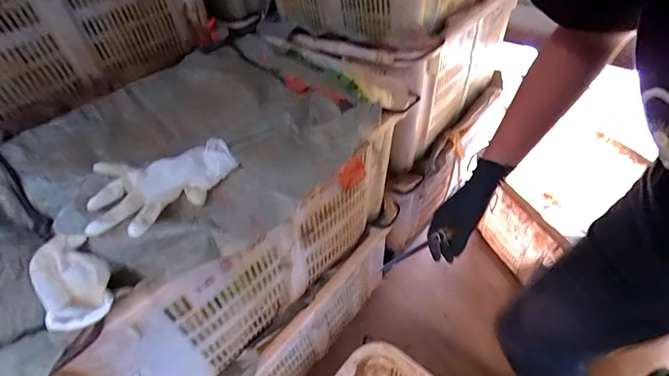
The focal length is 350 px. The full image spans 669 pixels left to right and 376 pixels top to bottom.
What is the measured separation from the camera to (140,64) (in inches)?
32.16

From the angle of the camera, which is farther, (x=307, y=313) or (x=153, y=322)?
(x=307, y=313)

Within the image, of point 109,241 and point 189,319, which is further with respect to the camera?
point 189,319

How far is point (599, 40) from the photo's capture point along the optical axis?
1.373 feet

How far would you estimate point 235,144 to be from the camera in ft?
1.88

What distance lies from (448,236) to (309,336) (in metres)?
0.47

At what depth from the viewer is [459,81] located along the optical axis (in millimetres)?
951

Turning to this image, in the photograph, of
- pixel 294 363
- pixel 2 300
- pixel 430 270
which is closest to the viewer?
pixel 2 300

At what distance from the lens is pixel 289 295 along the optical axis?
0.69m

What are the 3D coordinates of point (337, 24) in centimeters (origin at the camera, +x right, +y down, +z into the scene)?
(0.7, -36.7, 78.0)

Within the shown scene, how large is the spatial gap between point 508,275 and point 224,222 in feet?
4.02

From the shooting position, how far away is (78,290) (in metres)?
0.38

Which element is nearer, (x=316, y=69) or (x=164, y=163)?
(x=164, y=163)

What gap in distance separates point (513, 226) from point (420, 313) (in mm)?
458

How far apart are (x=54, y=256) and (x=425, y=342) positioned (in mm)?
1131

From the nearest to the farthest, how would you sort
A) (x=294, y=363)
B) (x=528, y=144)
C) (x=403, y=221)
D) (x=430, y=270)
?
(x=528, y=144) < (x=294, y=363) < (x=403, y=221) < (x=430, y=270)

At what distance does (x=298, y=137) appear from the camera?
59.0cm

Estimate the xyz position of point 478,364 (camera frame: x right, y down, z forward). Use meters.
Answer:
(0.469, 0.575, 1.132)

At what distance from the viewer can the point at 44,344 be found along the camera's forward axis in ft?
1.13

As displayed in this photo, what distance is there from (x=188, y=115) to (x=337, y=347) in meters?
0.89

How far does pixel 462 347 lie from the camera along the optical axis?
118.5cm

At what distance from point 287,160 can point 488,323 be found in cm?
106.7

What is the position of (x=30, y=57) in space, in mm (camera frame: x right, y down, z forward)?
(-568, -244, 651)
